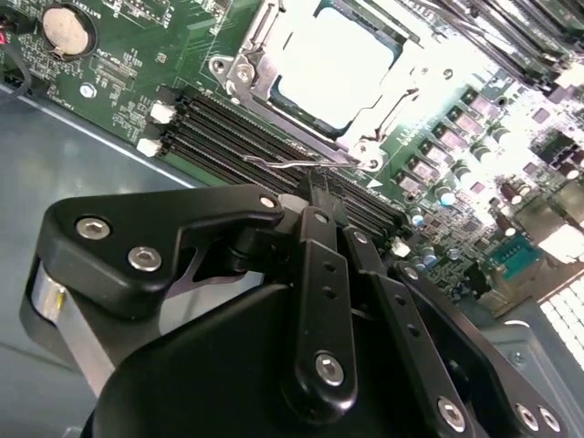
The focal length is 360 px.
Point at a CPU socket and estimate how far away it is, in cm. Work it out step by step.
Position in the image: (323, 68)
Edge pixels: (254, 21), (399, 112)
Size in the image = sqrt((399 - 254)^2 + (112 - 21)^2) = 171 px
Physical size: about 7.9 cm
Depth = focal length * physical size / size in the image = 360 * 7.9 / 171 = 16.6 cm
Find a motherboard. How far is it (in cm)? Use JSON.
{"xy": [439, 109], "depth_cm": 18.0}
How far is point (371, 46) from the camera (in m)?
0.16
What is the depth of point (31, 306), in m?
0.08
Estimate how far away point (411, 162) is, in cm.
19.4
